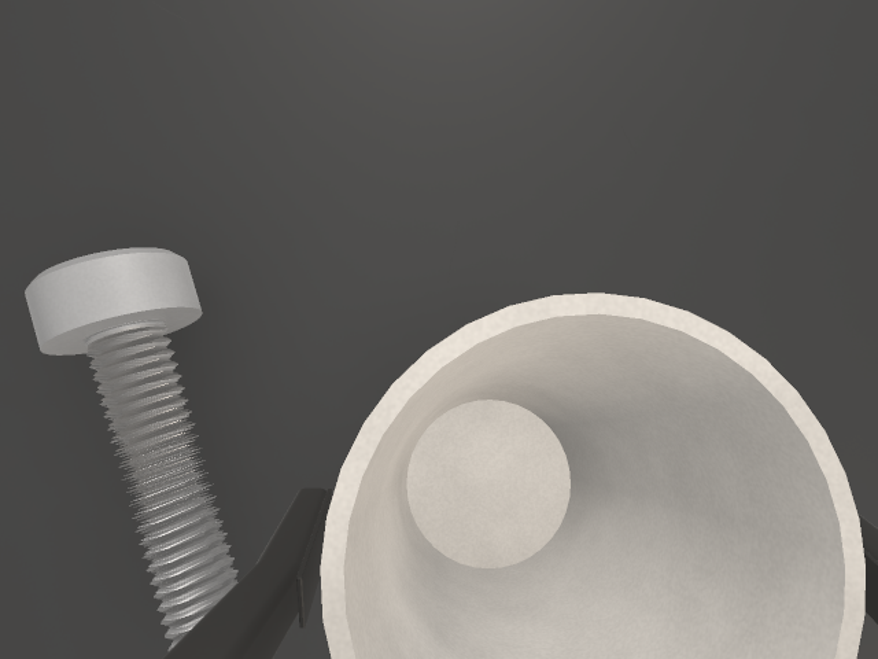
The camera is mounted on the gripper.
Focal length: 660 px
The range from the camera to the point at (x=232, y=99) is 8 inches.
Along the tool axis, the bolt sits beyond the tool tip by 1 inch.
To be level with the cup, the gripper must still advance 1 inch.
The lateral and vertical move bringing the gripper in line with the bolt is 4 inches left and 1 inch up.
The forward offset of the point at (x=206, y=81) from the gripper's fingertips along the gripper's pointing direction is 3 inches.
